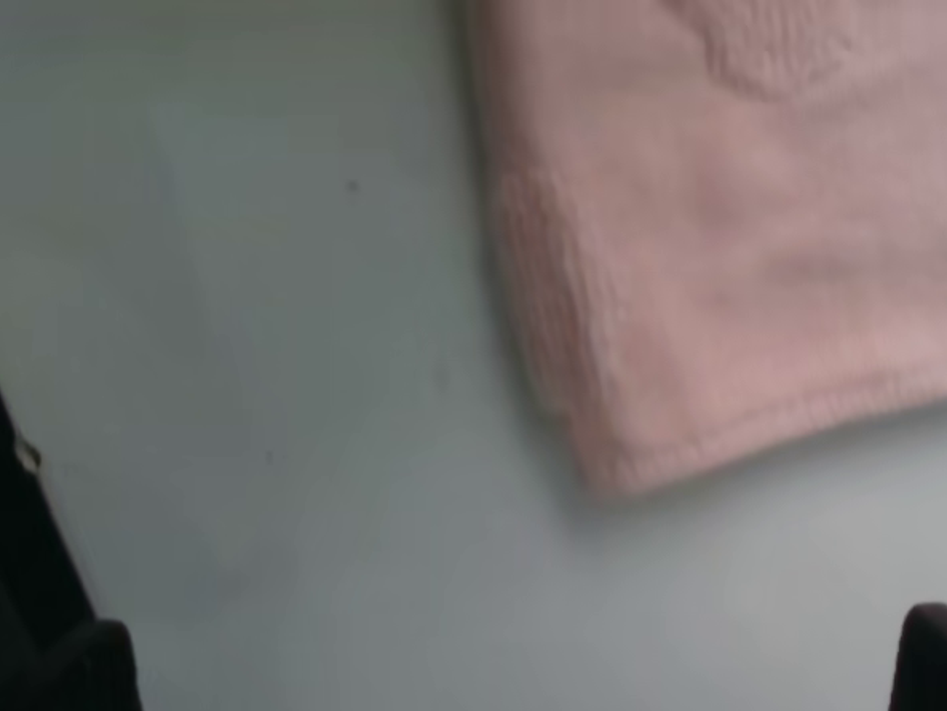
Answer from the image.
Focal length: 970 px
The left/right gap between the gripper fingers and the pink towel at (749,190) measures 1.5 in to the right.
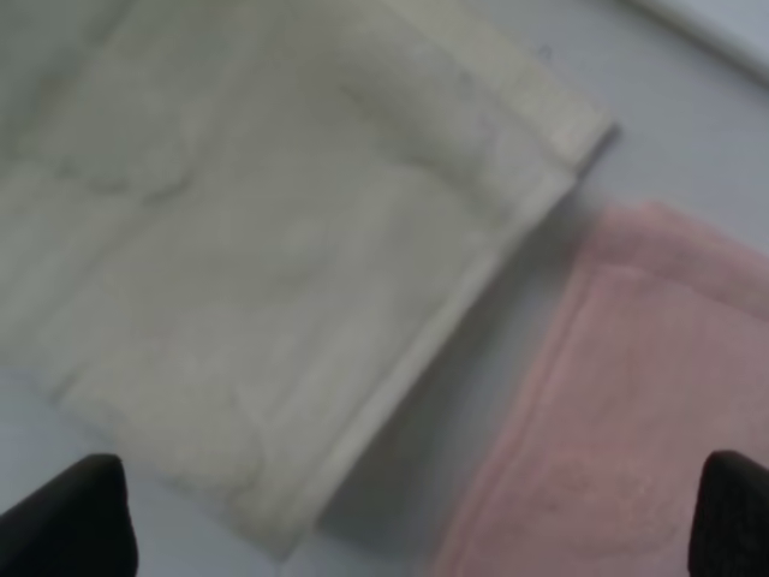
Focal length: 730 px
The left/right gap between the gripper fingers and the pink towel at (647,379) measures 2.5 in to the right.
